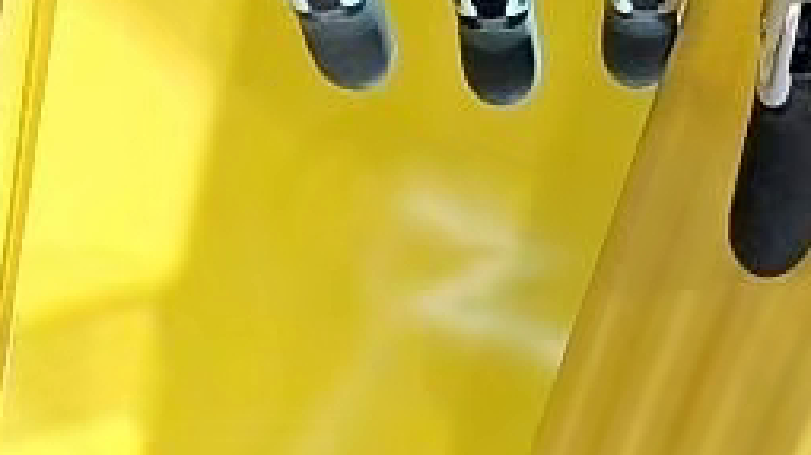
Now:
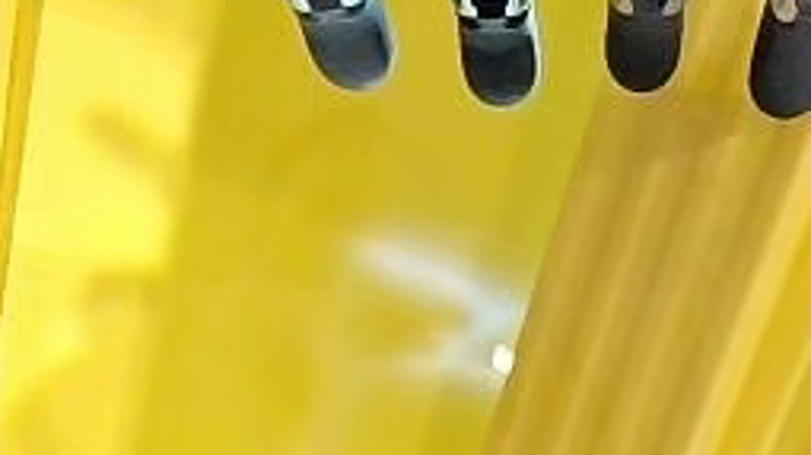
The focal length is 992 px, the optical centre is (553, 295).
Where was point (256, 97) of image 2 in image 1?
hidden
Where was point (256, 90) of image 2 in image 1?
out of view
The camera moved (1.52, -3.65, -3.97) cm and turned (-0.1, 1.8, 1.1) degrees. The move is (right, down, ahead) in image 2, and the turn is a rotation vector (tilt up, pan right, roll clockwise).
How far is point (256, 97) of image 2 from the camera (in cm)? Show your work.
Match in image 1: hidden, so can't triangulate
Estimated depth ≈ 46.8 cm
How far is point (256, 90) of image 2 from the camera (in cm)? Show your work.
Match in image 1: out of view, so can't triangulate
Estimated depth ≈ 46.7 cm
